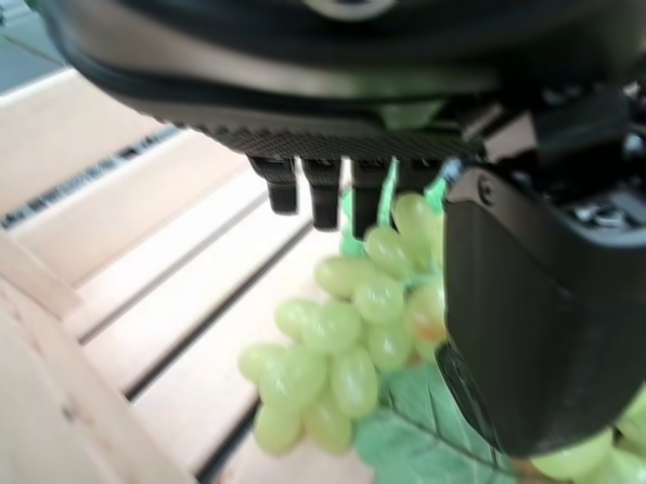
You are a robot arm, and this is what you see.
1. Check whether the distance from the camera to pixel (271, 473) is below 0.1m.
no
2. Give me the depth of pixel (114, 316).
0.223m
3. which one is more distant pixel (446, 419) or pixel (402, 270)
pixel (402, 270)
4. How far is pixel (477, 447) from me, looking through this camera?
0.122m
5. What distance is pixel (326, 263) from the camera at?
0.175m
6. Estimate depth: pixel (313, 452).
0.136m
